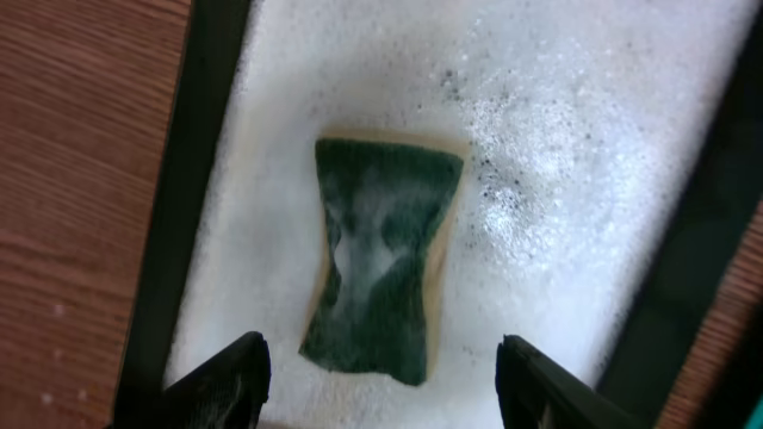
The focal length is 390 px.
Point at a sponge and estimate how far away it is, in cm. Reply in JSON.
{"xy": [382, 257], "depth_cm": 13.7}
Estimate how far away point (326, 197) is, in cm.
14.1
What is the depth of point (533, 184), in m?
0.15
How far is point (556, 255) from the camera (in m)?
0.15
